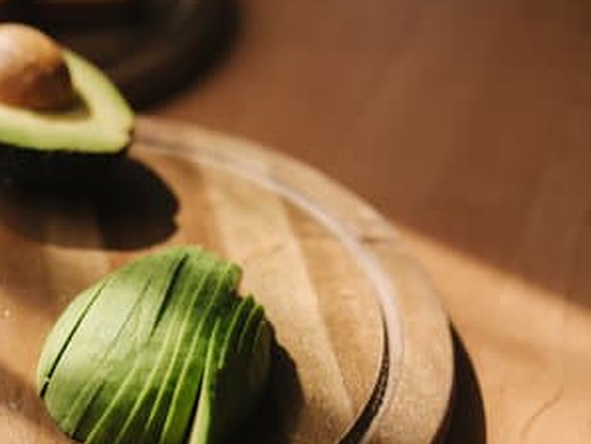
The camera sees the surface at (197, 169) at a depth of 71 cm.
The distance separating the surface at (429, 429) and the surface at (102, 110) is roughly 18 cm.
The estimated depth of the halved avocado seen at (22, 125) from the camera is 66 cm.
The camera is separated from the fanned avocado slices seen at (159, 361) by 57 cm.
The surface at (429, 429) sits 58 cm from the camera.
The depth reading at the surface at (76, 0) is 80 cm.
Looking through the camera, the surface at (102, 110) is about 68 cm away.
